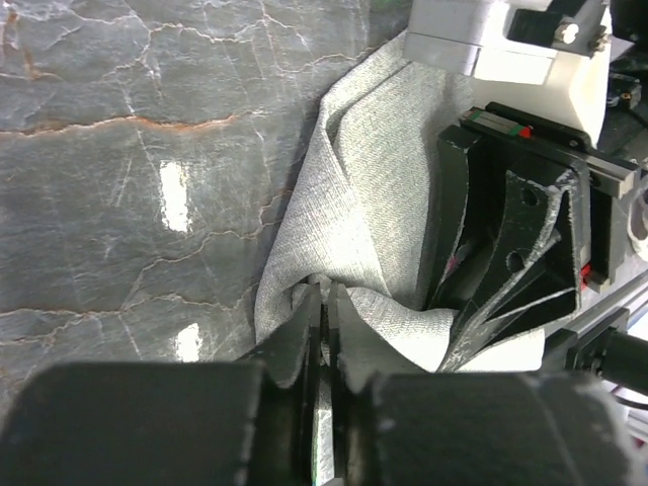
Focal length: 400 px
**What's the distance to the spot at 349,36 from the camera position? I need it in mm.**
162 millimeters.

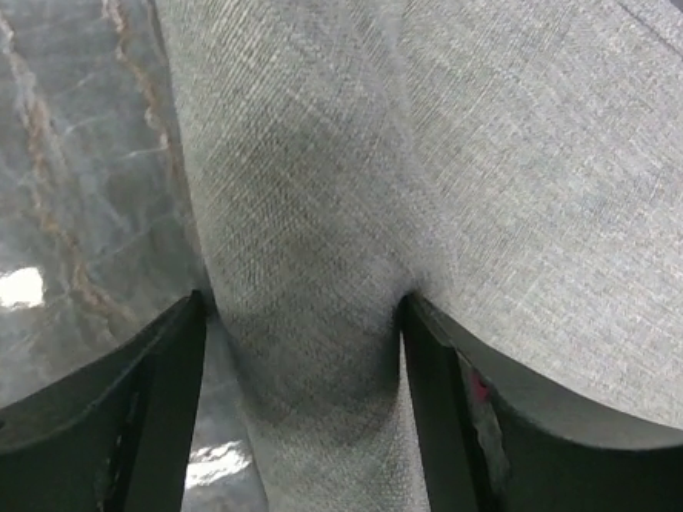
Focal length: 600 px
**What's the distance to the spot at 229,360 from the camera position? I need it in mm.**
160 millimeters.

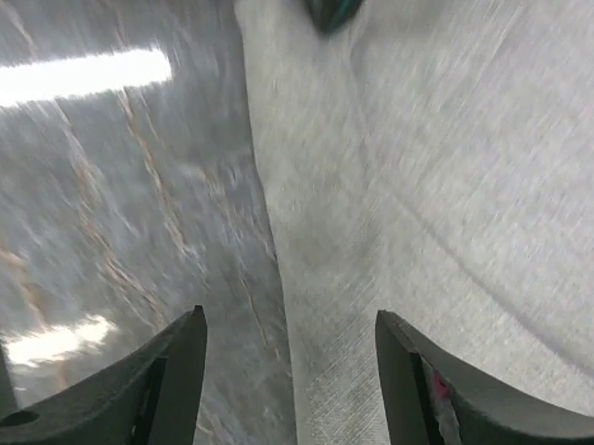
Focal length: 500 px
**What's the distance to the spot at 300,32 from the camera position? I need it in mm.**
205 millimeters.

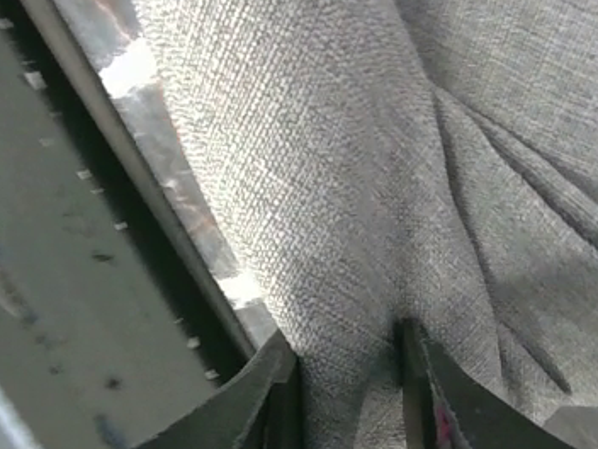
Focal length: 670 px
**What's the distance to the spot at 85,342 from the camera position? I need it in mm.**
235 millimeters.

